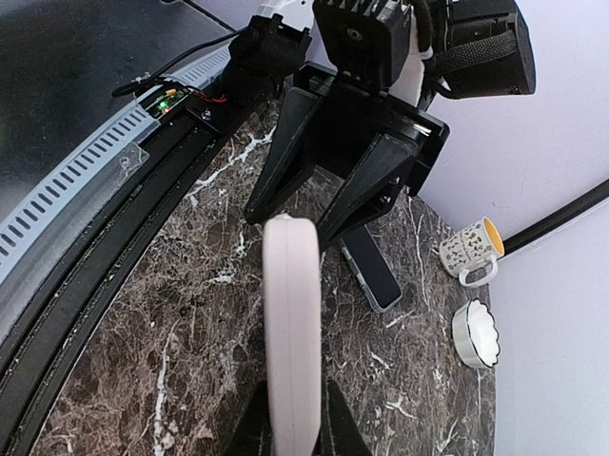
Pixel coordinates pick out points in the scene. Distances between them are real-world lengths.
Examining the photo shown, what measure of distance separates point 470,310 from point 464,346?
3.20 inches

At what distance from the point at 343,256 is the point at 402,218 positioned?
0.216 metres

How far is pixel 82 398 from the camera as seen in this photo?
19.4cm

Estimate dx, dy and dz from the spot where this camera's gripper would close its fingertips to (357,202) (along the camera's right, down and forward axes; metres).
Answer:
(0.030, -0.065, 0.067)

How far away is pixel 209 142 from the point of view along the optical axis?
0.409 m

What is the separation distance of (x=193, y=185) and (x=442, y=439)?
51.0 cm

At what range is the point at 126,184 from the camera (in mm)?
304

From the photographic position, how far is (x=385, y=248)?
20.55 inches

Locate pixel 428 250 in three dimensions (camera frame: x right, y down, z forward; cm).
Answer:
(26.5, 4.3, 61.1)

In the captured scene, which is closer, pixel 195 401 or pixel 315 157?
pixel 315 157

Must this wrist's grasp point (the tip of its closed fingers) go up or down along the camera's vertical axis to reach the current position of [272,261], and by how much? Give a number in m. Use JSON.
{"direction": "up", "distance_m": 0.045}

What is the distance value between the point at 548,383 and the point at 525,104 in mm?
581

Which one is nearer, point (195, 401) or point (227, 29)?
point (195, 401)

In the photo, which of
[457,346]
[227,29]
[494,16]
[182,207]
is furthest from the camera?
[227,29]

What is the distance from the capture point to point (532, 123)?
1.802 ft

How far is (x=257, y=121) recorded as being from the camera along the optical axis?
482 millimetres

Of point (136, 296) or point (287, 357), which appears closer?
point (287, 357)

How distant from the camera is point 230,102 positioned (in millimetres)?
448

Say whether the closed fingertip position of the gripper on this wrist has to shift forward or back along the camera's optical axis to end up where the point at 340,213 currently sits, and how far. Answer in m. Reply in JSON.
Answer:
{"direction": "forward", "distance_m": 0.064}

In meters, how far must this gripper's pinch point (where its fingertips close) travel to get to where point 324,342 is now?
0.283

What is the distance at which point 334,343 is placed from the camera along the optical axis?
0.370 m

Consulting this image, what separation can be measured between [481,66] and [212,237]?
11.56 inches

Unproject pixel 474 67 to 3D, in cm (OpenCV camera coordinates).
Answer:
(11.3, -10.2, 16.8)

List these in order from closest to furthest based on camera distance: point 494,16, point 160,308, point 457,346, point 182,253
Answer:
point 494,16
point 160,308
point 182,253
point 457,346

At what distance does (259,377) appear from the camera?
0.296 m

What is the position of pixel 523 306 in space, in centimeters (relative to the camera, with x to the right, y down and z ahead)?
(55.7, 18.9, 64.5)

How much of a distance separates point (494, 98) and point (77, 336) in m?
0.759
